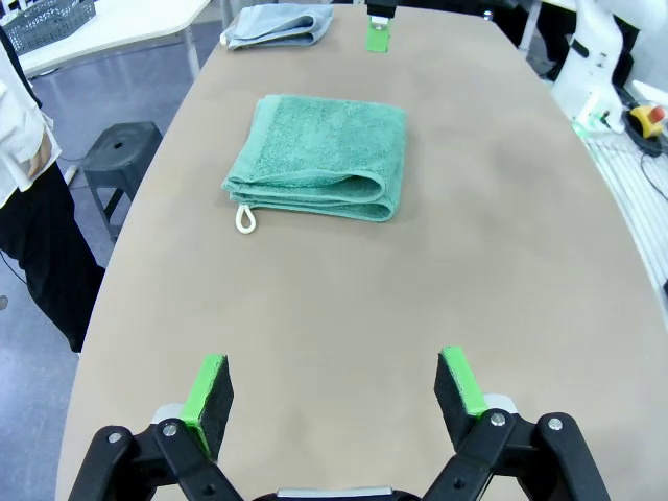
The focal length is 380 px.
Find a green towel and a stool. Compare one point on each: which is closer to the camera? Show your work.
Green towel: pixel (316, 156), depth: about 38.8 cm
Stool: pixel (117, 162), depth: about 111.7 cm
Comparison: 38.8 < 111.7
Answer: green towel
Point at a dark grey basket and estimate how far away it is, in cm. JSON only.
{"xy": [49, 21], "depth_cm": 74.4}
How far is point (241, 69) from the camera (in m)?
0.551
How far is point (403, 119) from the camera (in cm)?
42.2
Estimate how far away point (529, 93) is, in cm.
52.9
